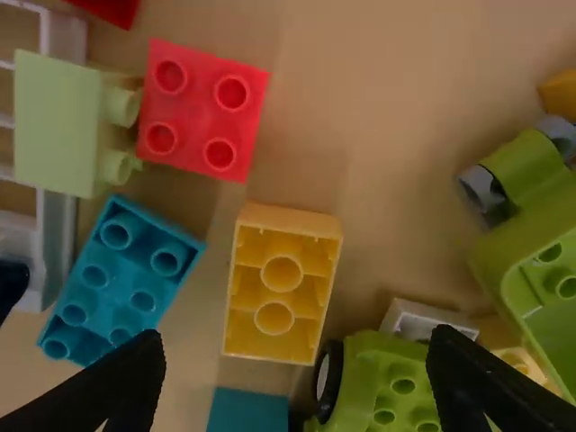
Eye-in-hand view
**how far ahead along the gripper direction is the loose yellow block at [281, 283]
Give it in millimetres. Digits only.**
22

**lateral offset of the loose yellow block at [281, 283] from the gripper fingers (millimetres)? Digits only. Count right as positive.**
-5

